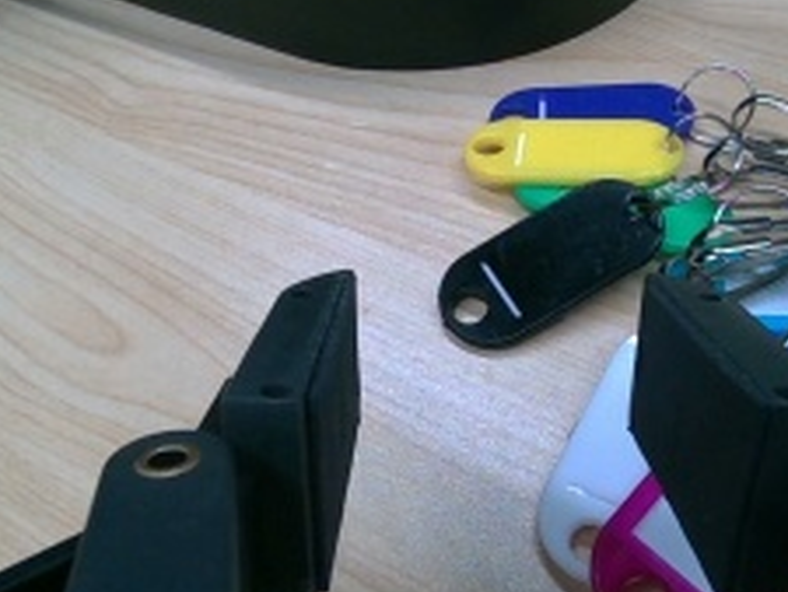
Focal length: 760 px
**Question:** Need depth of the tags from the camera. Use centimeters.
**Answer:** 14.7cm

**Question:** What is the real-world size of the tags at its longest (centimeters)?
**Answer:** 4.7cm

